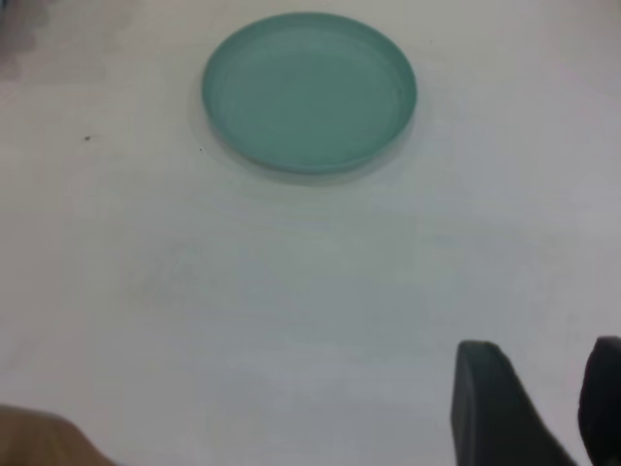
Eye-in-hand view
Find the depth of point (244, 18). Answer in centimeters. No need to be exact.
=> Somewhere near 63 cm.
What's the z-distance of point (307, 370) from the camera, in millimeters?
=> About 438 mm from the camera.
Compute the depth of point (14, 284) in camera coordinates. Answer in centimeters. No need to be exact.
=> Estimated at 47 cm.
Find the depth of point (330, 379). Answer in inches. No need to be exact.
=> It's about 17 in away.
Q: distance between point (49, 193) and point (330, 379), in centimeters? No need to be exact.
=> That's roughly 29 cm.
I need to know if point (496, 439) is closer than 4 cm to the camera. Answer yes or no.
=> No
